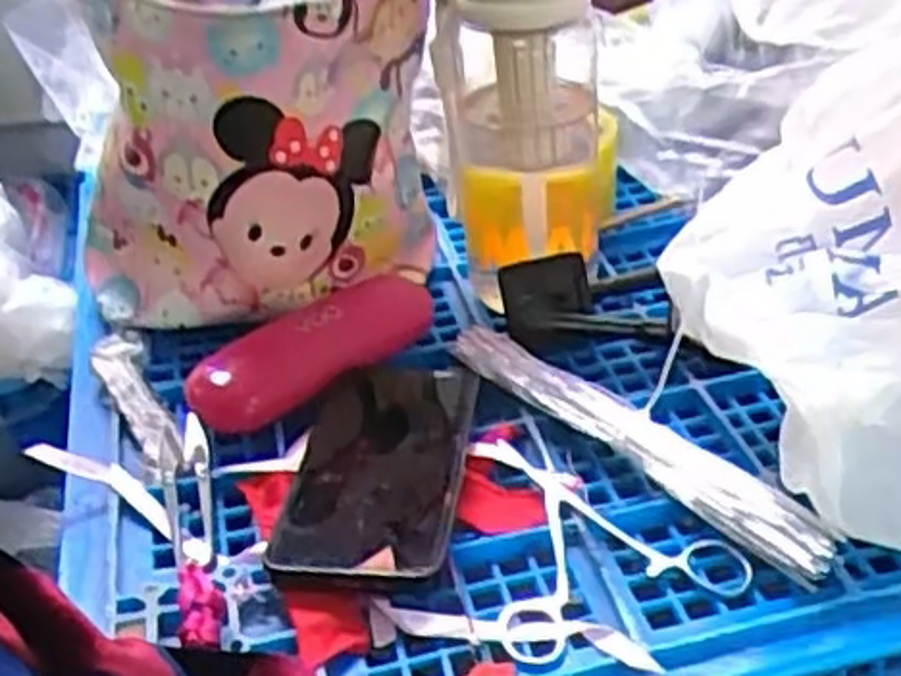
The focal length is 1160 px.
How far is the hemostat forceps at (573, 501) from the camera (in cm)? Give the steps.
Edges: (469, 453), (752, 584)
Real size ≈ 14.2 cm
Size in the image = √((752 − 469)² + (584 − 453)²) = 312 px
Distance from the camera = focal length × real size ÷ size in the image = 1160 × 14.2 ÷ 312 = 52.8 cm
